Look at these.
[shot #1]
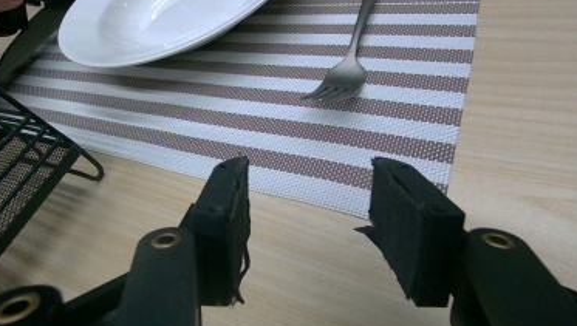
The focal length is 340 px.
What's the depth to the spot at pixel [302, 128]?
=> It's about 0.189 metres away.
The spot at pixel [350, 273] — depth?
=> I'd estimate 0.140 metres.
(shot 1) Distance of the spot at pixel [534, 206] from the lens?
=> That's 0.137 metres.
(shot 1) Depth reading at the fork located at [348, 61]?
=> It's roughly 0.208 metres from the lens.
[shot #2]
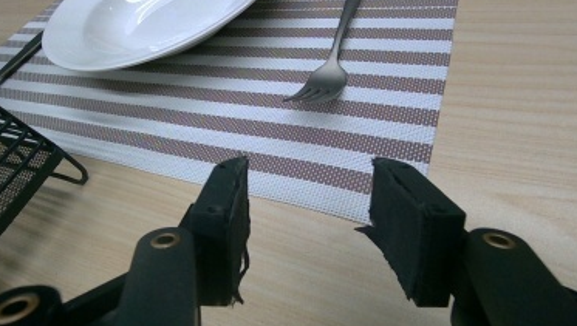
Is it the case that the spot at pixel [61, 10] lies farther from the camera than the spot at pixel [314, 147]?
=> yes
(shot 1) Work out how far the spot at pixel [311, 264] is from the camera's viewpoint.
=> About 0.146 metres from the camera.
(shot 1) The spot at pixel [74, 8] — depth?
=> Roughly 0.287 metres.
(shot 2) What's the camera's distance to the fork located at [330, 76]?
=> Approximately 0.206 metres.
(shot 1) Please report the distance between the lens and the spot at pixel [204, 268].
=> That's 0.074 metres.
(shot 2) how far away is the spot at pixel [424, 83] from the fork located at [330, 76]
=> Close to 0.054 metres.
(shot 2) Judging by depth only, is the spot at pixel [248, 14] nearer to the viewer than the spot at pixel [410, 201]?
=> no
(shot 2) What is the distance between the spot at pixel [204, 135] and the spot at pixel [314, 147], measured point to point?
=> They're about 0.071 metres apart.
